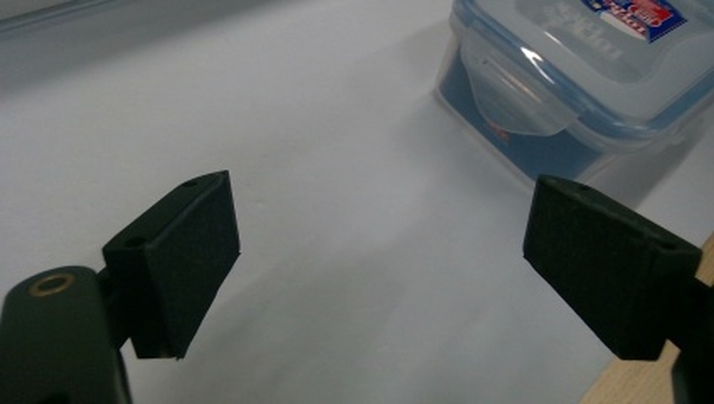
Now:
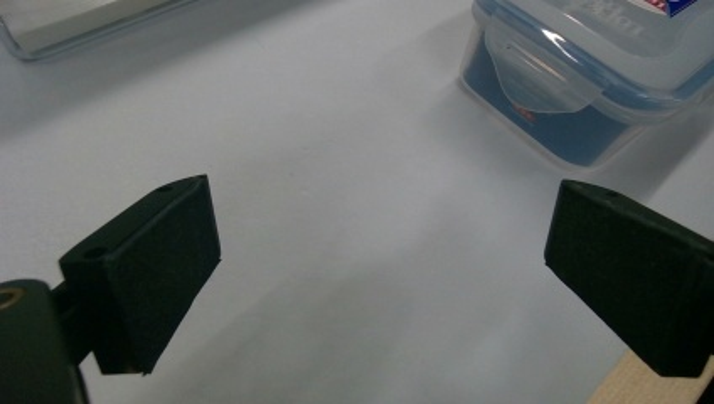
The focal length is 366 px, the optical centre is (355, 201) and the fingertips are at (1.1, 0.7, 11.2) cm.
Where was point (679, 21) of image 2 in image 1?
[658, 47]
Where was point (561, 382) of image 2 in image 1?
out of view
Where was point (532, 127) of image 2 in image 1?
[507, 147]
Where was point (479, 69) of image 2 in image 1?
[454, 83]
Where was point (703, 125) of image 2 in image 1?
[674, 158]
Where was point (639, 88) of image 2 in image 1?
[615, 115]
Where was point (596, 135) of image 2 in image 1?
[570, 161]
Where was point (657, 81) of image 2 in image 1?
[633, 110]
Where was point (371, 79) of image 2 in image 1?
[342, 85]
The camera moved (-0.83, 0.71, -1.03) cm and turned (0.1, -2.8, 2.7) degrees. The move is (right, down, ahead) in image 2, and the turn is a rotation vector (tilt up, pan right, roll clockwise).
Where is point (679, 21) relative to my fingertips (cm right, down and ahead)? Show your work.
In image 1: (658, 47)
Lens distortion: small
With the camera's turn undone = (658, 47) rotated by (-0.1, 2.8, -2.7) degrees = (681, 26)
Parallax in y = 26 - 21 = 5 px, too small to triangulate
Depth: about 13.5 cm
Right of the camera: about 12.1 cm
Down from the camera: about -6.7 cm
Offset = (right, down, depth) - fingertips = (12.1, -6.7, 13.5) - (1.1, 0.7, 11.2) = (11.0, -7.4, 2.3) cm
Between the fingers? no
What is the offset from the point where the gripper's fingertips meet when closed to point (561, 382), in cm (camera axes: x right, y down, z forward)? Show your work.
In image 1: out of view, so can't triangulate
Depth: about 12.0 cm
Right of the camera: about 6.9 cm
Down from the camera: about 6.0 cm
Offset = (right, down, depth) - fingertips = (6.9, 6.0, 12.0) - (1.1, 0.7, 11.2) = (5.8, 5.3, 0.8) cm
Between the fingers? no
